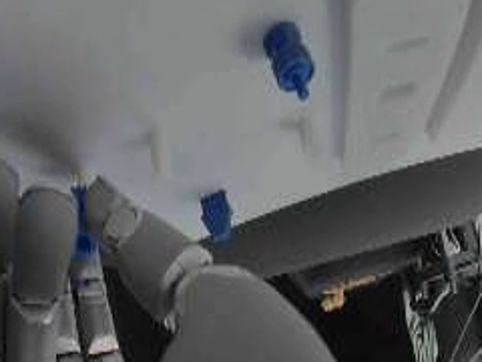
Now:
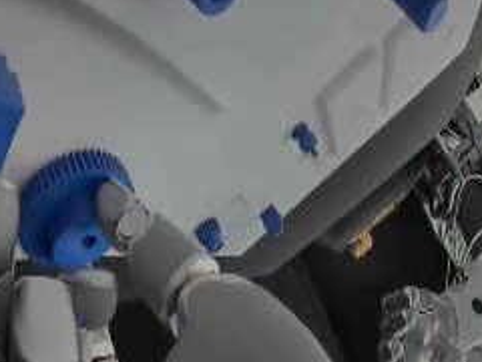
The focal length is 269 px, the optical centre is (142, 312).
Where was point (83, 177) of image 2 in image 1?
moved
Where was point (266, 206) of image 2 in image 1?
[211, 190]
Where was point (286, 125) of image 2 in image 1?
[247, 12]
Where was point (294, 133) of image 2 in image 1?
[266, 46]
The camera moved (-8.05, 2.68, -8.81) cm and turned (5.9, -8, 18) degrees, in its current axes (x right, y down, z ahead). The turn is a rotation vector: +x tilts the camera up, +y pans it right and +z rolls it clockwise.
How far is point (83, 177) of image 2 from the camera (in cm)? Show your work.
Same point in image 1: it moved, so can't triangulate
Depth ≈ 11.0 cm
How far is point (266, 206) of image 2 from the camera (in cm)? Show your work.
Same point in image 1: (211, 190)
Lens distortion: too large to triangulate
Depth ≈ 25.8 cm
